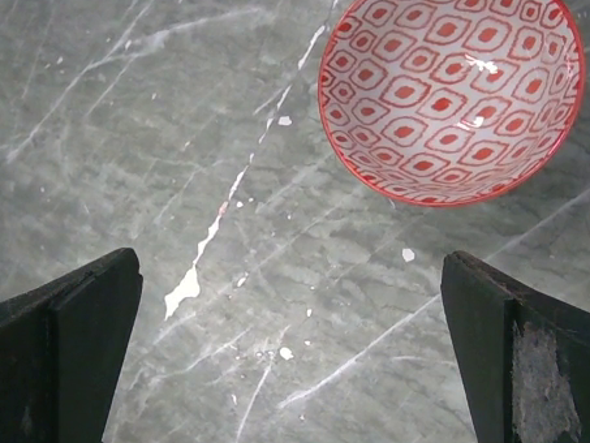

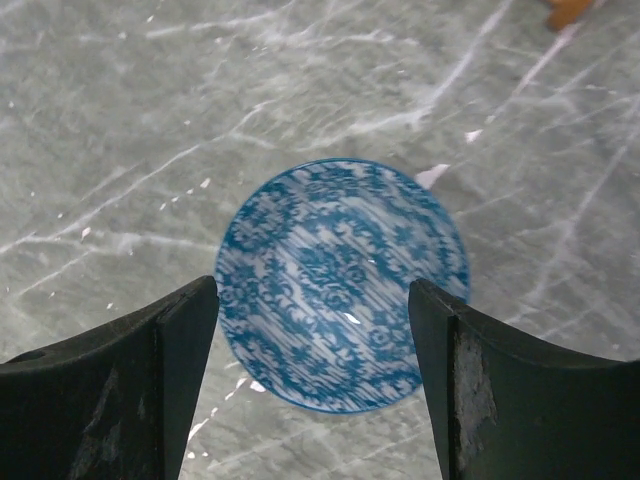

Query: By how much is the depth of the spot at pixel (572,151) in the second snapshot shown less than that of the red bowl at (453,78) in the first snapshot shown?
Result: 3.7 cm.
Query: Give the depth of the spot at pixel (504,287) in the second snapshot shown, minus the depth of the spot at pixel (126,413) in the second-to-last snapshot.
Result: -12.3 cm.
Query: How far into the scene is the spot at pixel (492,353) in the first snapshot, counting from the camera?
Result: 11.3 cm.
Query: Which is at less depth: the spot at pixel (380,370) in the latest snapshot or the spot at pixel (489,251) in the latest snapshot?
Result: The spot at pixel (380,370) in the latest snapshot.
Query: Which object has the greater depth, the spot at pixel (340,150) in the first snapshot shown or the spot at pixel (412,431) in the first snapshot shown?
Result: The spot at pixel (412,431) in the first snapshot shown.
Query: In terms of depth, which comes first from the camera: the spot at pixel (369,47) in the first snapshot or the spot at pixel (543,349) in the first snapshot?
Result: The spot at pixel (543,349) in the first snapshot.
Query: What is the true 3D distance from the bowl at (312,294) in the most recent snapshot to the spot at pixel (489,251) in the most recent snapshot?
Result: 10.8 cm.
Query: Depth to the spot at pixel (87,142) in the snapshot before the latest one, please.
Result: 38.2 cm.
